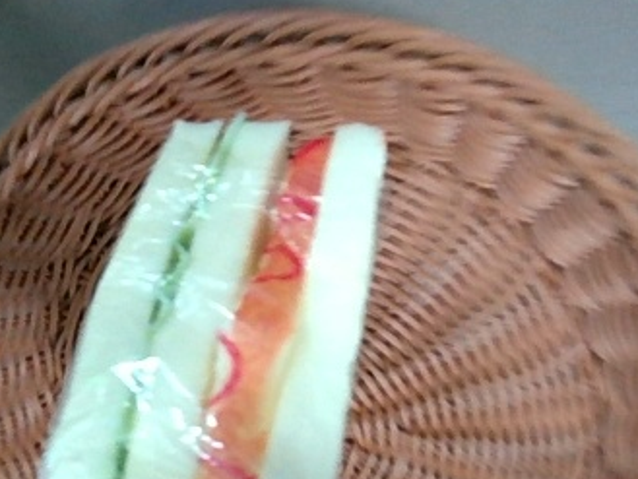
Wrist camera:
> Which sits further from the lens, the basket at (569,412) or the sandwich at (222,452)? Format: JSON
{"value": "basket"}
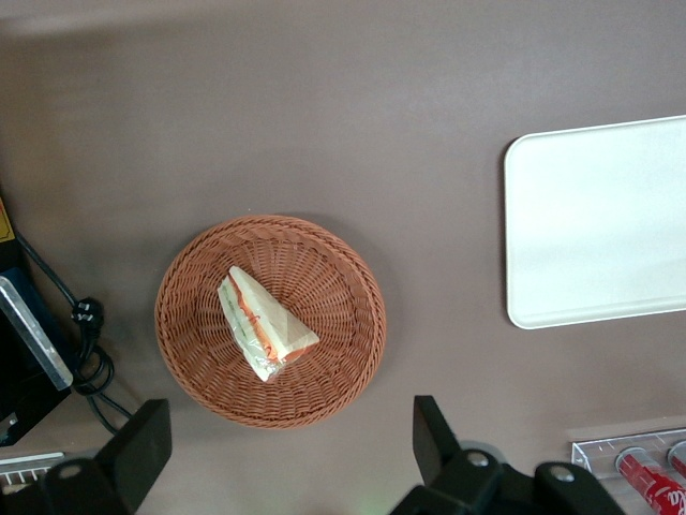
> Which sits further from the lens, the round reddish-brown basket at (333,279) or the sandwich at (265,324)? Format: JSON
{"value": "round reddish-brown basket"}
